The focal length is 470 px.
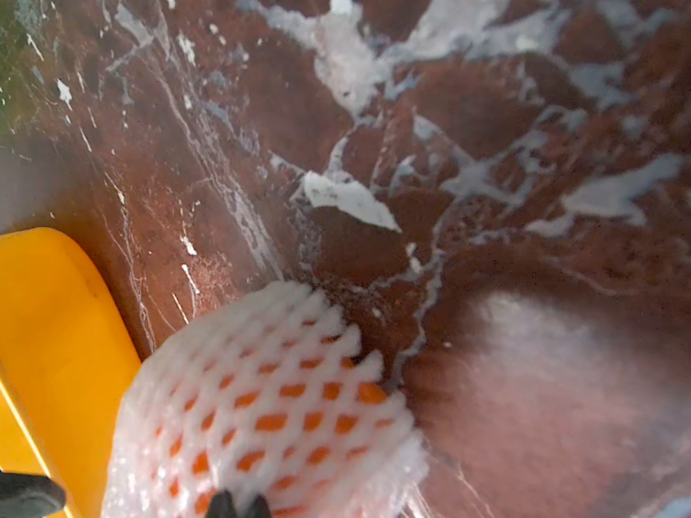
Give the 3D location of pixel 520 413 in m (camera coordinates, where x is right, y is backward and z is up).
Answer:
(0.038, -0.122, -0.033)

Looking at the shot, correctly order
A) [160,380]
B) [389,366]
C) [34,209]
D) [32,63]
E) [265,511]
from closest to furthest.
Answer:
[265,511]
[160,380]
[389,366]
[32,63]
[34,209]

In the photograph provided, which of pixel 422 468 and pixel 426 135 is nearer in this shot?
pixel 426 135

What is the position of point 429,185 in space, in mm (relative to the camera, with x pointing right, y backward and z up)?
(17, -108, 15)

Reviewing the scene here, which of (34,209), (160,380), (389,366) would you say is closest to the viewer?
(160,380)

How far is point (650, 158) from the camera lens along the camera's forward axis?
8.8 cm

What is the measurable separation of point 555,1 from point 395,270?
6.0cm

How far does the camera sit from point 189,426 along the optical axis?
0.344 ft

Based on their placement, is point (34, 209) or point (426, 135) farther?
point (34, 209)

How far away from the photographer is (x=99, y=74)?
152mm

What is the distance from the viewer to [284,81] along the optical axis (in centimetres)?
11.5

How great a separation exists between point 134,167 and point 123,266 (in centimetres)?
5.8

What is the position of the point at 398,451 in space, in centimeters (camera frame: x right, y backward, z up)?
(1.2, -12.7, -4.6)

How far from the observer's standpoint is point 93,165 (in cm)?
18.0

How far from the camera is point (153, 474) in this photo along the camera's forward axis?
0.346 ft

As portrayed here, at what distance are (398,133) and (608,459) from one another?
3.08 inches

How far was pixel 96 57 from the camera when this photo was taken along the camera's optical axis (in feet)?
0.487

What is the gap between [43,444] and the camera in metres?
0.174

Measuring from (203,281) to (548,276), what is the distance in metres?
0.114

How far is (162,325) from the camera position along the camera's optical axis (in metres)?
0.204

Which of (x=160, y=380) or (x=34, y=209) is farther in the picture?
(x=34, y=209)

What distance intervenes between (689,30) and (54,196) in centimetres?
23.7

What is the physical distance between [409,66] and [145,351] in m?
0.190
